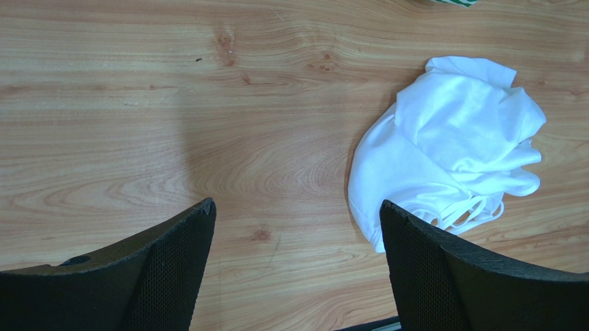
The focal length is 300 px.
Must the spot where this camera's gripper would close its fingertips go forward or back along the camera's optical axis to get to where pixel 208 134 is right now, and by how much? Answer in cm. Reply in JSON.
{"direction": "forward", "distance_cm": 10.8}

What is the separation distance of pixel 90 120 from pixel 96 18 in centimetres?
7.7

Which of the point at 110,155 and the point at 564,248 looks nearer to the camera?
the point at 110,155

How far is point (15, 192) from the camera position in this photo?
0.732 ft

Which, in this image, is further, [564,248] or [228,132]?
[564,248]

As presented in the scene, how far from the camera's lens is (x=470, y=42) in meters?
0.319

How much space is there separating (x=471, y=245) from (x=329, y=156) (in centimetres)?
20.4

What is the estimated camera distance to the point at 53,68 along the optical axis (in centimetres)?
22.0

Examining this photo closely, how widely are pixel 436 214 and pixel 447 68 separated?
15.0 cm

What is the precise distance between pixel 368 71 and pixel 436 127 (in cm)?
8.4

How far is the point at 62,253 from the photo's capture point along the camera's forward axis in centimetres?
23.7

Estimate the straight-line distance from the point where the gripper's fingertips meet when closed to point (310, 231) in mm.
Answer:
152

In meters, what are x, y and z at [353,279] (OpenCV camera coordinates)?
(0.058, 0.117, 0.315)

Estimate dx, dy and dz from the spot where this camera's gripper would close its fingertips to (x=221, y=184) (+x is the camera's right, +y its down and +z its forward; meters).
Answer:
(-0.068, -0.005, 0.116)

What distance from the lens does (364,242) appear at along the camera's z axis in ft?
1.028

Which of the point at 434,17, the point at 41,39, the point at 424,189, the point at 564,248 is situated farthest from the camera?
the point at 564,248

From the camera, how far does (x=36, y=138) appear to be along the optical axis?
0.730 feet

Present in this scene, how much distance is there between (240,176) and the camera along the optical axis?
26.9cm

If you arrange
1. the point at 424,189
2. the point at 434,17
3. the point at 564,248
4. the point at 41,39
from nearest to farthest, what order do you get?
the point at 41,39 → the point at 424,189 → the point at 434,17 → the point at 564,248

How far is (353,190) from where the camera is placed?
0.950 feet

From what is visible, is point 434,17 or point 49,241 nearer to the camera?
point 49,241

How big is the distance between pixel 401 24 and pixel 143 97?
0.248 metres

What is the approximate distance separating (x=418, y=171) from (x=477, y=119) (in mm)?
76

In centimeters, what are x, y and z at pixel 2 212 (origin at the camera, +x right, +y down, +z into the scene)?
(-22.3, 3.3, 22.2)

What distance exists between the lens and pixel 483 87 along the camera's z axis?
11.36 inches

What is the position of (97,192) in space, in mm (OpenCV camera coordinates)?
(-162, 20, 238)

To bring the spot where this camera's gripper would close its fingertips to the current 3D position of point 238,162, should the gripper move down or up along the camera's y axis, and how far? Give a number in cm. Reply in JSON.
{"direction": "up", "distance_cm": 2.5}
